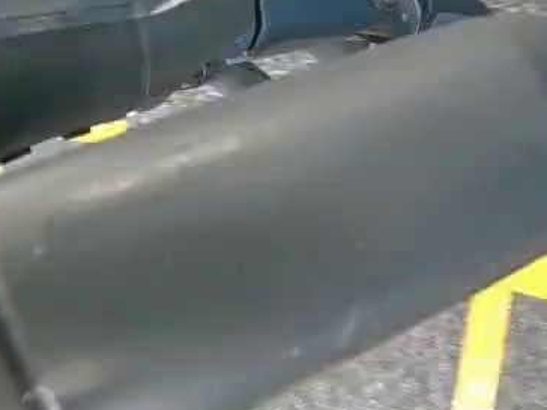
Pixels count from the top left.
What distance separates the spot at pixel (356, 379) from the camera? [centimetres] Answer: 39.5 centimetres
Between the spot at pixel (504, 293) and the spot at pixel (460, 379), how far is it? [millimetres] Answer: 55 millimetres
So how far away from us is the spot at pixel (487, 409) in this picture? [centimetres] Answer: 33.7 centimetres
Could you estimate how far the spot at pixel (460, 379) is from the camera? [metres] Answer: 0.348 metres
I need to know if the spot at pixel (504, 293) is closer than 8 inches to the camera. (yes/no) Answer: no
